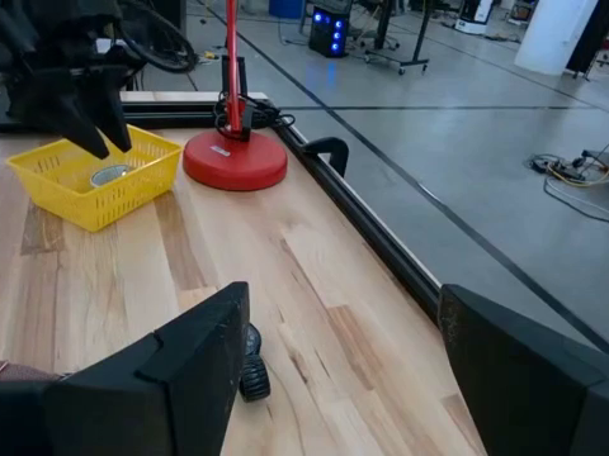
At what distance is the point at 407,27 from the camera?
5.859 meters

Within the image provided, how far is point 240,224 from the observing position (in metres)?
0.489

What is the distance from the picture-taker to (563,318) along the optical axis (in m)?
1.743

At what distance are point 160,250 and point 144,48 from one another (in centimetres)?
20.3

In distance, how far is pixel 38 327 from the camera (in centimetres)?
33.3

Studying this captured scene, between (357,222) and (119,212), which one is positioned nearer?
(119,212)

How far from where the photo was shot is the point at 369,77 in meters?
4.336

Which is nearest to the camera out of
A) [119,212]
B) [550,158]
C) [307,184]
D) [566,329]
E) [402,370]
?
[402,370]

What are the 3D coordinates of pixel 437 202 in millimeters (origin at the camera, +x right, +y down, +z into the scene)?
(772, -151, 2399)

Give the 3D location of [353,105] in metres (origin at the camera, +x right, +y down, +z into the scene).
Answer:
(0.421, -1.053, 3.553)

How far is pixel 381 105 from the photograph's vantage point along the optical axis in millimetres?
3660

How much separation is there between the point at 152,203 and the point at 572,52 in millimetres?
5967

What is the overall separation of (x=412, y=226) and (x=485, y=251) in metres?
0.377

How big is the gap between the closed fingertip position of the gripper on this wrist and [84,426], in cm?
7.6

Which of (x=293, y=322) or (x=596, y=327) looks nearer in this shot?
(x=293, y=322)

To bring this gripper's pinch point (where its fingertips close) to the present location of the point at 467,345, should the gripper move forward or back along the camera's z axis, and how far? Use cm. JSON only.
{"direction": "back", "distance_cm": 2.0}

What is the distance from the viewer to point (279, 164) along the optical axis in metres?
0.578

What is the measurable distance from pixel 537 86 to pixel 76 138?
5.593m

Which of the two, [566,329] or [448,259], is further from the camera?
[448,259]

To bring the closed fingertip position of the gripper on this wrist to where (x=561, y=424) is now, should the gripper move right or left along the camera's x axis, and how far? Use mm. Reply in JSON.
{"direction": "right", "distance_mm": 28}

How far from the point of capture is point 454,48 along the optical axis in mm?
5605

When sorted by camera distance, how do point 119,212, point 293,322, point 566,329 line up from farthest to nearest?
point 566,329
point 119,212
point 293,322

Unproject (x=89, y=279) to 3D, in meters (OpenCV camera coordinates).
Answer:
(-0.200, 0.048, 0.383)

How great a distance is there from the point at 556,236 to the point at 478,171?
72.4cm

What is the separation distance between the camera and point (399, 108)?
144.36 inches

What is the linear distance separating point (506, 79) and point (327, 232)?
5.402 meters

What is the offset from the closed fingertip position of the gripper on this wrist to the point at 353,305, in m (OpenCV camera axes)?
(0.037, 0.058, 0.296)
